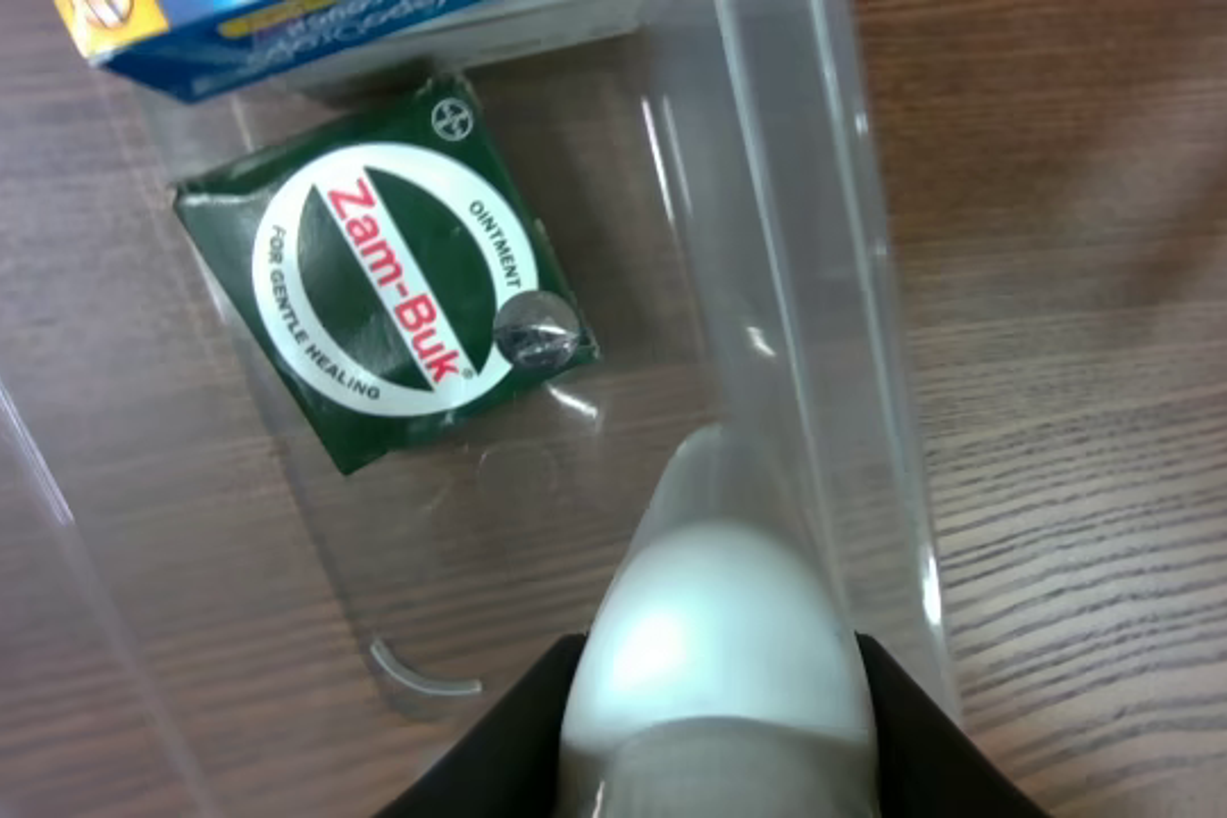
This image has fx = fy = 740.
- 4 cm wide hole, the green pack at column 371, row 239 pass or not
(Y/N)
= N
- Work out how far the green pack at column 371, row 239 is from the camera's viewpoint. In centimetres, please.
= 14.9
